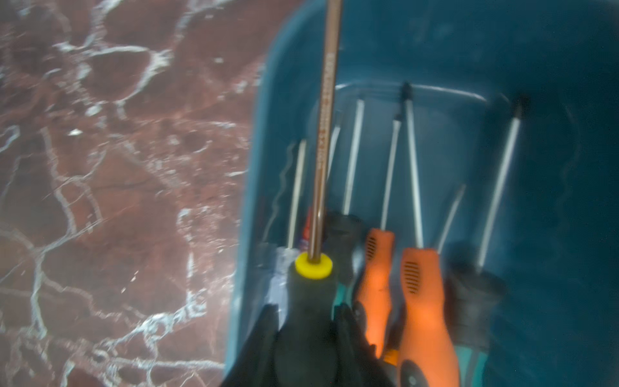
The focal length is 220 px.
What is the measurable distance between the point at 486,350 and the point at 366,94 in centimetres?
16.3

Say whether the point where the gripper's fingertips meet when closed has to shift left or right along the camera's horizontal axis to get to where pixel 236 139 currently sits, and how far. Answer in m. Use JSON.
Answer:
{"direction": "left", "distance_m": 0.053}

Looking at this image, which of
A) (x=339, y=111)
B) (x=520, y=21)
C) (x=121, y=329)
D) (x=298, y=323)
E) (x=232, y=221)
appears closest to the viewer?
(x=298, y=323)

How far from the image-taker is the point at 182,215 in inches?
7.14

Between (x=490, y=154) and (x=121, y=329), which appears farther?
(x=121, y=329)

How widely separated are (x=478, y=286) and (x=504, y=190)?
5.9cm

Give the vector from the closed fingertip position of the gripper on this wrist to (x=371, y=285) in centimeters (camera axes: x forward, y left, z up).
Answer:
(4.6, -4.3, -0.7)

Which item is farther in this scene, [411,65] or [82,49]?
[82,49]

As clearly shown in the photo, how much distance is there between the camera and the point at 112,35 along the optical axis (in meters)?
0.18

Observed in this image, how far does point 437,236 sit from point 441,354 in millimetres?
65

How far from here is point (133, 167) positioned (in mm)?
185

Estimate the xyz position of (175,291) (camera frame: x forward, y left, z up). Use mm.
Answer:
(188, 112, -81)

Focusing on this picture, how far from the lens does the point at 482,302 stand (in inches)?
5.04

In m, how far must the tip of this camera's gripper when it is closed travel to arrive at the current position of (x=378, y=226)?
0.08

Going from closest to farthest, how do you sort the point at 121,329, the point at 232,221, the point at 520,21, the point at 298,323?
the point at 298,323 < the point at 520,21 < the point at 232,221 < the point at 121,329

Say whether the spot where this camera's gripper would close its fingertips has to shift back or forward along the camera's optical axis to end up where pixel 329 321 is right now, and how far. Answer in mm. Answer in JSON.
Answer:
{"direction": "back", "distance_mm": 23}

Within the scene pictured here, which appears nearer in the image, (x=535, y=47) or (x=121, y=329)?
(x=535, y=47)

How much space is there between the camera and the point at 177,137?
176mm

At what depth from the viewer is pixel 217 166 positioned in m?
0.17

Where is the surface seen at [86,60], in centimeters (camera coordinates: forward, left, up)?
(18.4, 18.5, 10.3)

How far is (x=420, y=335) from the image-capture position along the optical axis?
0.12m

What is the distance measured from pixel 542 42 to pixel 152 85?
24.5 cm

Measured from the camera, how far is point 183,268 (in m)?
0.18

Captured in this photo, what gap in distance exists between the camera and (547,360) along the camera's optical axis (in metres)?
0.12

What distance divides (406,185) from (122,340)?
277mm

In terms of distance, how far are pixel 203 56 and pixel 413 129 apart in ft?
0.54

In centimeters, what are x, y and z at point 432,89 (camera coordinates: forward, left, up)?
(14.2, -8.4, 6.1)
